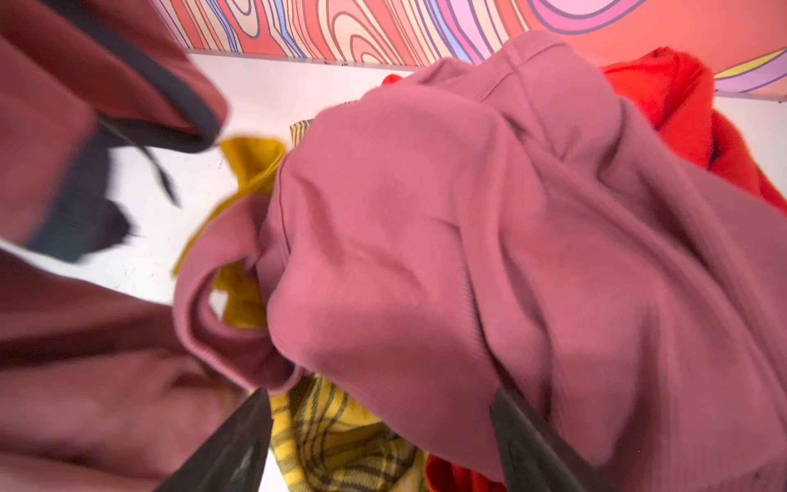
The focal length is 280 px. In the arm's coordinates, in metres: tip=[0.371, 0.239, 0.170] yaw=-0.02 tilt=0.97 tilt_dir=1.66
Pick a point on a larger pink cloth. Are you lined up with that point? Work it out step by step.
Larger pink cloth: at (425, 233)
Where the gripper would land, going straight down: (384, 401)
Error right in the image ≈ 0.022 m
Error up in the image ≈ 0.062 m
Image right, in the arm's axes = (cos(yaw), sin(yaw)) = (cos(-0.02), sin(-0.02)) = (1.000, -0.020)
Image up, in the arm's axes = (-sin(yaw), cos(yaw)) = (0.020, 1.000)
Move = error right × image right + error up × image up = 0.022 × (1.000, -0.020) + 0.062 × (0.020, 1.000) = (0.023, 0.062) m
Target = tip + move = (0.371, 0.239) + (0.023, 0.062) = (0.394, 0.301) m
Length of the move = √(0.023² + 0.062²) = 0.066 m
Lined up (within 0.02 m)? 0.066 ≥ 0.02, so no
